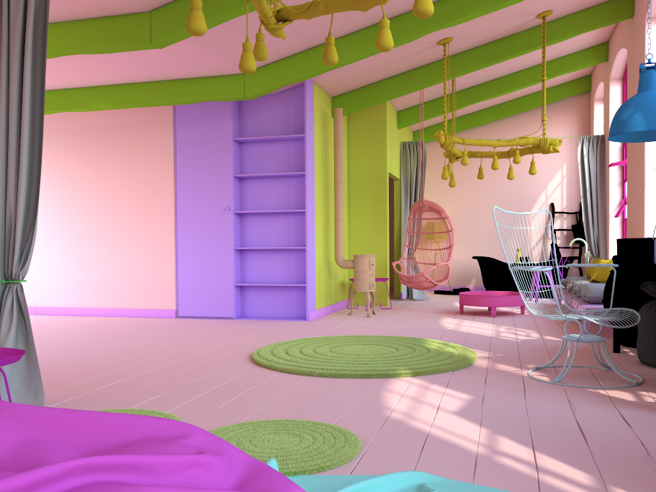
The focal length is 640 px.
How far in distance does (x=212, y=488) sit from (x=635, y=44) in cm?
826

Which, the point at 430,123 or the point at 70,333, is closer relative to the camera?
the point at 70,333

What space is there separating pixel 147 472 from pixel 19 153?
276 centimetres

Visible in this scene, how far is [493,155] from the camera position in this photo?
353 inches

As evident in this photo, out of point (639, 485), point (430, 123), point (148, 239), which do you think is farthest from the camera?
point (430, 123)

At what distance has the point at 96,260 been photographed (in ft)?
28.9

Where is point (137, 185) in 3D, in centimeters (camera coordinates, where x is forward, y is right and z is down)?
(865, -258, -82)

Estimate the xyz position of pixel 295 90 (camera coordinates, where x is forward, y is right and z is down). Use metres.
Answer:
(8.30, -0.42, -2.01)

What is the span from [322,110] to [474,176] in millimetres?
5065

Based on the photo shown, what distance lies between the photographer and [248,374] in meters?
4.71

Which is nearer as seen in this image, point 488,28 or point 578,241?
point 488,28

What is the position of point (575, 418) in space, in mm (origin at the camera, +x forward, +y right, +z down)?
(3457, 1348, 941)

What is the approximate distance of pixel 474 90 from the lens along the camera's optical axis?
34.9 feet

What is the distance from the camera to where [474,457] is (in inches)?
112

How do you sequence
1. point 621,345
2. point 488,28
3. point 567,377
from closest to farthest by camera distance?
point 567,377 → point 621,345 → point 488,28

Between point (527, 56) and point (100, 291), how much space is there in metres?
7.15

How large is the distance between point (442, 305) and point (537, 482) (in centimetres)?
761

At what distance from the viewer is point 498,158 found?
894cm

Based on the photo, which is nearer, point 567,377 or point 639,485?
point 639,485

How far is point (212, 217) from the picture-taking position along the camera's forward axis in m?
8.33

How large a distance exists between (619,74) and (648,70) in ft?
20.2

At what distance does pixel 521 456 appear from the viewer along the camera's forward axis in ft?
9.31

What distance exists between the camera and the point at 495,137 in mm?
12691
